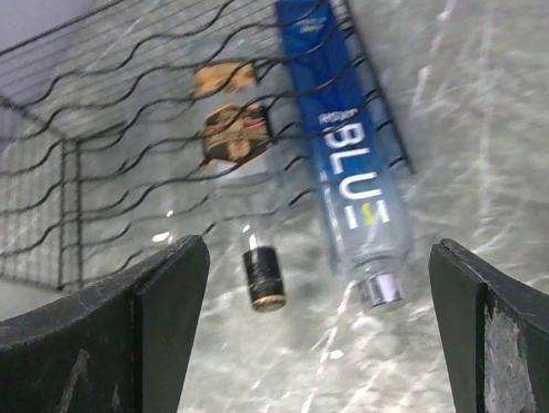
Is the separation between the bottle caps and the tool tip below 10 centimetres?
Nope
